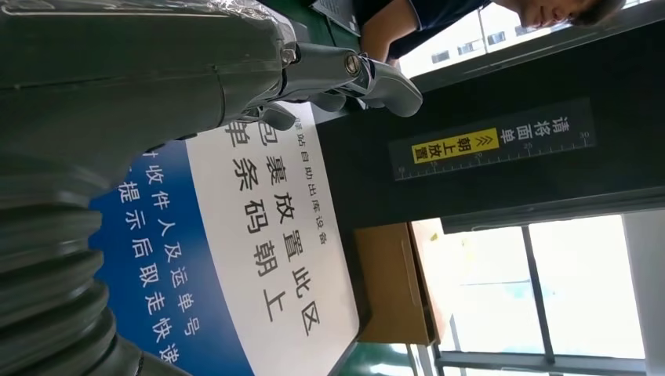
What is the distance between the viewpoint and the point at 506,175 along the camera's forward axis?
0.381m

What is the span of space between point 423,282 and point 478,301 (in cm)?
330.5

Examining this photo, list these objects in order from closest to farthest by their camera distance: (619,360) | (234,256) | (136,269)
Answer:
(136,269) → (234,256) → (619,360)

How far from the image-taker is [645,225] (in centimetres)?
257.7

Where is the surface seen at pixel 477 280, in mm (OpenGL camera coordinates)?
(1436, -892, -3374)

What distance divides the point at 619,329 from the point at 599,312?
0.579 ft

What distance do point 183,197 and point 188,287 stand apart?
0.068 meters

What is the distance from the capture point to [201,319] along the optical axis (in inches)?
9.83

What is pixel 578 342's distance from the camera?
114.73 inches

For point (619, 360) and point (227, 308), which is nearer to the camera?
point (227, 308)

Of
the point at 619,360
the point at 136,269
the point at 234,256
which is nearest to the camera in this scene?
the point at 136,269

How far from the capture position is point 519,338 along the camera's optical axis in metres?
3.215

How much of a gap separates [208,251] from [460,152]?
0.296 meters

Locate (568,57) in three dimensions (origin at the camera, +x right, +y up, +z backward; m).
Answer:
(0.240, 0.137, -0.342)

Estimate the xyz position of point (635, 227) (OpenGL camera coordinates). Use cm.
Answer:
(235.4, -28.4, -260.7)

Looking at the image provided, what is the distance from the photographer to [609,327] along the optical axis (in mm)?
2795

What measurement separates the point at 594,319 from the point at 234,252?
11.777 ft

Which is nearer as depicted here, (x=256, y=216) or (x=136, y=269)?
(x=136, y=269)

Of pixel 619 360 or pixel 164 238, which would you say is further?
pixel 619 360

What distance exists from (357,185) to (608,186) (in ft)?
0.908

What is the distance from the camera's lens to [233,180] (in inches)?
12.27

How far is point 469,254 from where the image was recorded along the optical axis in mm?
3391

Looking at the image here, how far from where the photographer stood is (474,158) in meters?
0.393
